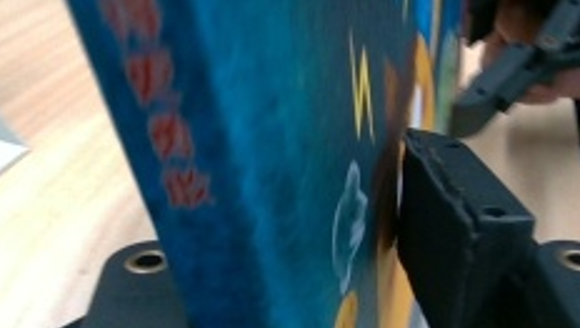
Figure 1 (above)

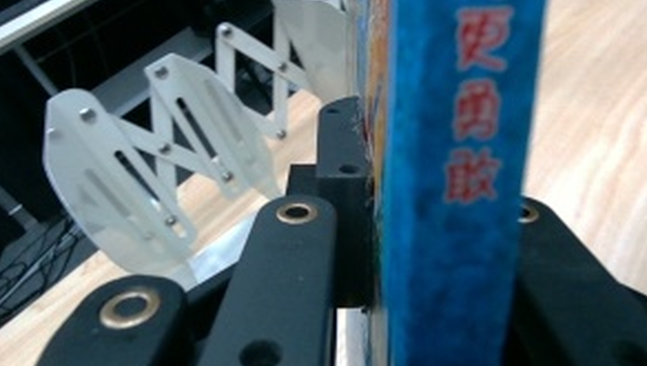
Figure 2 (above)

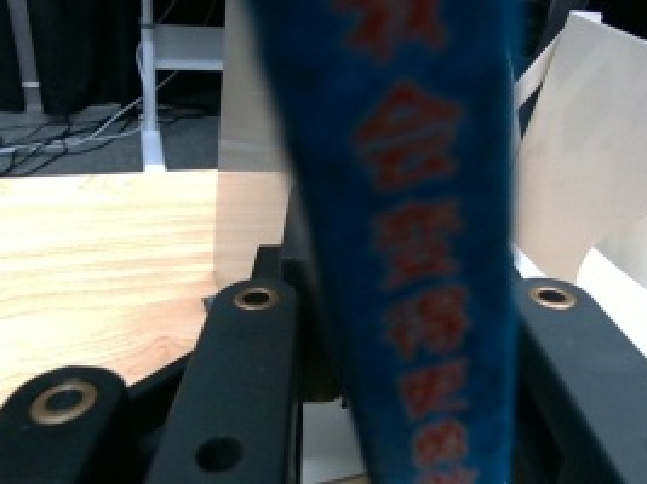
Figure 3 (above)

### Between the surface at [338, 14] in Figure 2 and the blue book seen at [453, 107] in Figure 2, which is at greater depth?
surface at [338, 14] in Figure 2

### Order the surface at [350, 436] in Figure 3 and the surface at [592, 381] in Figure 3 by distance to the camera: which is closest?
surface at [592, 381] in Figure 3

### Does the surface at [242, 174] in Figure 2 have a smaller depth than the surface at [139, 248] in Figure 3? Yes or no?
No

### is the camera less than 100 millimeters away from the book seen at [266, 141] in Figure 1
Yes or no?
Yes

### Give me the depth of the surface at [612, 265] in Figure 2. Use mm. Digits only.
270

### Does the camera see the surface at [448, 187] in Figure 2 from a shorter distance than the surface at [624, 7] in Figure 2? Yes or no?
Yes

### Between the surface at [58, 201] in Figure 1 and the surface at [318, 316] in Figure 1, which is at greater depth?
surface at [58, 201] in Figure 1

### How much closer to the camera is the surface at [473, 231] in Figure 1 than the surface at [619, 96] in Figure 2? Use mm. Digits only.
290

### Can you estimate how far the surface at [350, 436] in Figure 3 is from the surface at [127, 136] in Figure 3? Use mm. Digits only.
1778

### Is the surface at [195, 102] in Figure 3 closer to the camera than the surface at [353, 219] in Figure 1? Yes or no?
No

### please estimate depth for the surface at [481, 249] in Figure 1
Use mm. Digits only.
77

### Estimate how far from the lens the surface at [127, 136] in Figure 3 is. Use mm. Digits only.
1802

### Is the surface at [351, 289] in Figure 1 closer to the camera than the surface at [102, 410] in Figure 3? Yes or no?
No

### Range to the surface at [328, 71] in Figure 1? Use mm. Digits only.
69

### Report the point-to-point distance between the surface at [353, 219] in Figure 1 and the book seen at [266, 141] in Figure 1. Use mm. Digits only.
32

